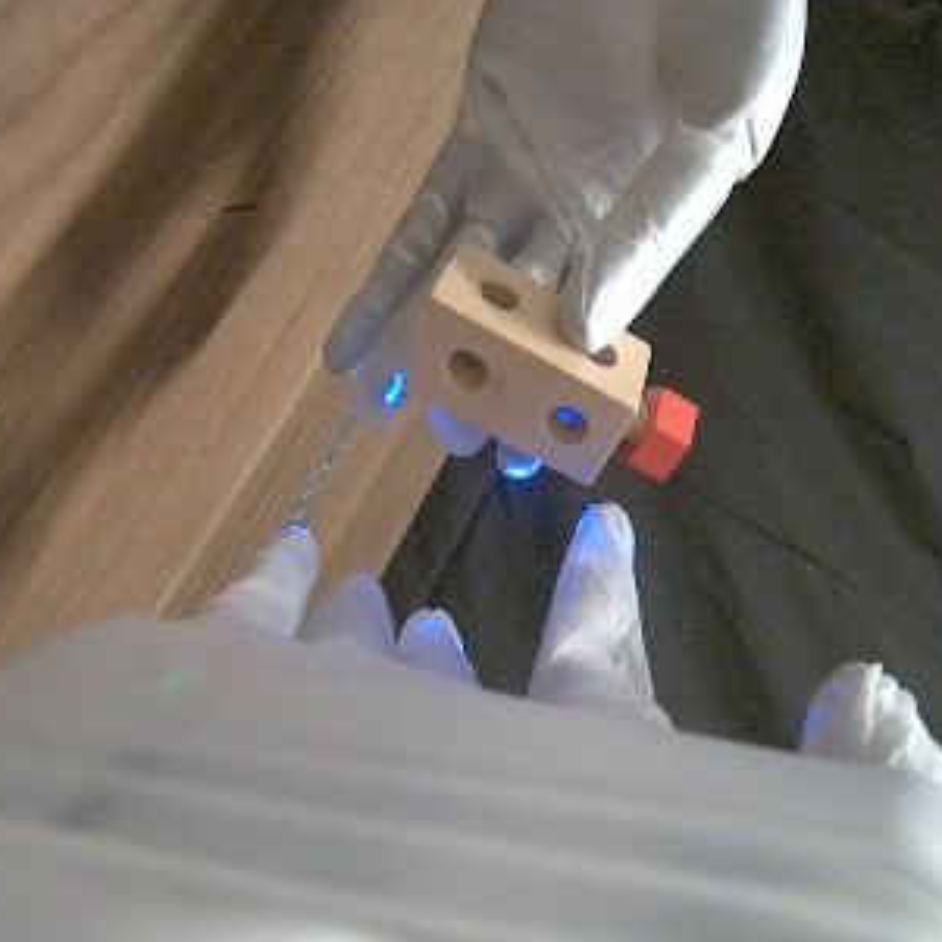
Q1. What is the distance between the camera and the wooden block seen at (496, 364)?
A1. 20.4 cm

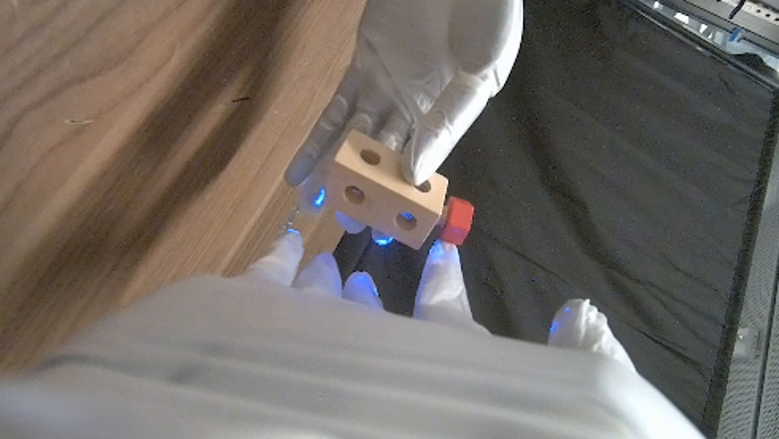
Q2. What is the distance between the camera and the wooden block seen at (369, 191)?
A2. 20.0 cm

